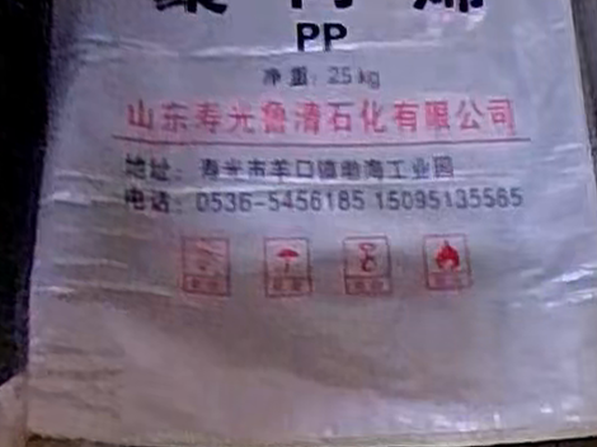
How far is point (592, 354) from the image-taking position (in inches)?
34.41

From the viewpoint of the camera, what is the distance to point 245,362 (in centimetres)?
89.5

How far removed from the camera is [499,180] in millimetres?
931

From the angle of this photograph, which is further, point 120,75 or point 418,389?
point 120,75

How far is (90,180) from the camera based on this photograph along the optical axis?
0.938m

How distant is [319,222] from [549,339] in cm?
24.7

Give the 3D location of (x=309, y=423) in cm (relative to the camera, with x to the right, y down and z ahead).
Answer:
(1.0, 18.2, 86.5)

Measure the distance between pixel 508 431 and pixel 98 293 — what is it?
1.313 ft

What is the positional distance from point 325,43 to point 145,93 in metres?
0.188

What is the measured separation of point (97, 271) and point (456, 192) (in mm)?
349

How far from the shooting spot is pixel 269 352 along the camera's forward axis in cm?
90.1

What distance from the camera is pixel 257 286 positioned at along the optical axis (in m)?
0.927

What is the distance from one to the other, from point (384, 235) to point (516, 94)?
193 millimetres

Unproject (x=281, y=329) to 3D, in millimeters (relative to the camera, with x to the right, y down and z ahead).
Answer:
(-16, 101, 909)

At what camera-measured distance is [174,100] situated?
97.6 cm

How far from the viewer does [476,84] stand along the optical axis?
0.958 m

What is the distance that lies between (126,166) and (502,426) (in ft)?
1.447

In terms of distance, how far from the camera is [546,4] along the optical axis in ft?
3.190

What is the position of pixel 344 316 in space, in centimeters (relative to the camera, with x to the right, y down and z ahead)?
(4.4, 8.9, 91.3)
